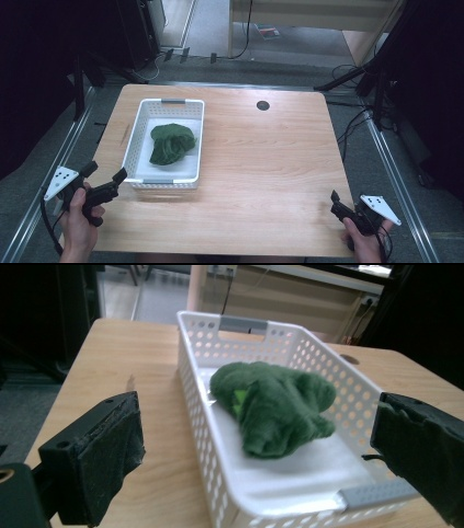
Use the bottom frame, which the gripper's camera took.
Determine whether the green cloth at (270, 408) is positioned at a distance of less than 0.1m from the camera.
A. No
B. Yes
A
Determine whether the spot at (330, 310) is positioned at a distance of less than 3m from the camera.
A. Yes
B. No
A
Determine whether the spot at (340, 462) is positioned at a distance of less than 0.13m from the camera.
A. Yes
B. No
B
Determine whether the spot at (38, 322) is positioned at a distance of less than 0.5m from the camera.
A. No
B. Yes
A
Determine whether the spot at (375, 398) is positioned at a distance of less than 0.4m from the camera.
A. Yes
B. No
A
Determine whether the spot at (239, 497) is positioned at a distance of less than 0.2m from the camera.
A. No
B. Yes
B
